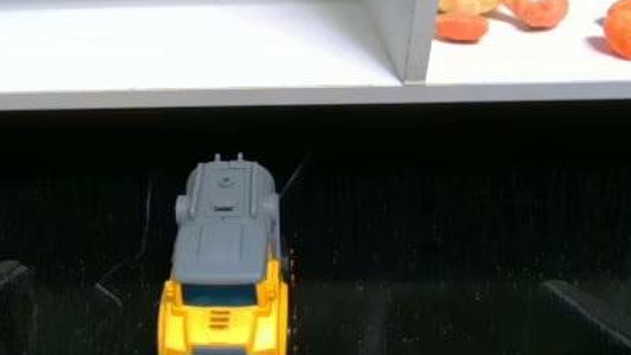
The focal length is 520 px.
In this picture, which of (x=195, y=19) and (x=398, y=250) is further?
(x=195, y=19)

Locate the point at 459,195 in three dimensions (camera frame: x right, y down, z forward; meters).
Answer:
(0.095, 0.012, 0.364)

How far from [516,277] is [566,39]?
0.160 metres

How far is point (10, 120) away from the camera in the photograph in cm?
42.1

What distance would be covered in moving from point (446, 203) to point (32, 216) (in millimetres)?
277

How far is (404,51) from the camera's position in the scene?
0.968 feet

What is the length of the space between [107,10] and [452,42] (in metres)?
0.254

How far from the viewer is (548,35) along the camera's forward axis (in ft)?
1.168

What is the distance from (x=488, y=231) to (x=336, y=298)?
0.112 metres

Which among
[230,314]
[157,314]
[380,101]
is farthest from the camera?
[380,101]

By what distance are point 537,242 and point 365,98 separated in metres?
0.138

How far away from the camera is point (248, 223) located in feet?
0.766

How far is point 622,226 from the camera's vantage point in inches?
13.68

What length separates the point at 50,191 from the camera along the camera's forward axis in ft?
1.153

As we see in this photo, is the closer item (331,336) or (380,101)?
(331,336)

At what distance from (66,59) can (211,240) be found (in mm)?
175

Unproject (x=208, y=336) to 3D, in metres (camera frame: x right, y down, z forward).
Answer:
(-0.045, 0.065, 0.214)

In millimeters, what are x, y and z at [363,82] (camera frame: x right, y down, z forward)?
(27, -55, 300)

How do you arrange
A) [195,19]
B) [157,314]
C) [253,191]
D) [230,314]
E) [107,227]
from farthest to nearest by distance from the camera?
1. [195,19]
2. [107,227]
3. [157,314]
4. [253,191]
5. [230,314]

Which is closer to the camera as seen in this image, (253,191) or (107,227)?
(253,191)

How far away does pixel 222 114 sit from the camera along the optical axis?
43.9 centimetres

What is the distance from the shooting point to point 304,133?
16.55 inches

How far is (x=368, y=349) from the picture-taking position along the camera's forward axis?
266 mm
